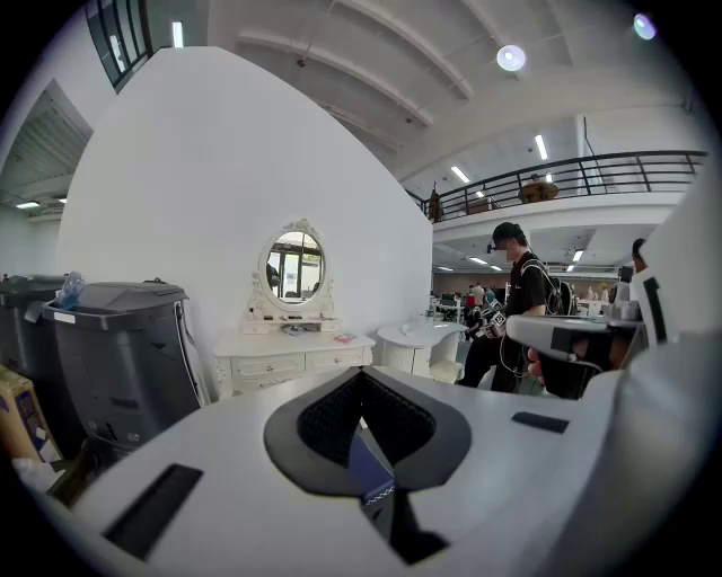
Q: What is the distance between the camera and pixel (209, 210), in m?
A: 0.87
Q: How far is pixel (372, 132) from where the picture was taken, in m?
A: 4.11
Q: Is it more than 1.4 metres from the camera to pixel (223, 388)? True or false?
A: False.
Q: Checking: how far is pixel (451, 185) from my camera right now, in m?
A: 5.16
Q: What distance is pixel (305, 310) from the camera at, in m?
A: 1.32
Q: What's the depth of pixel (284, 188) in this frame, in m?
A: 1.15
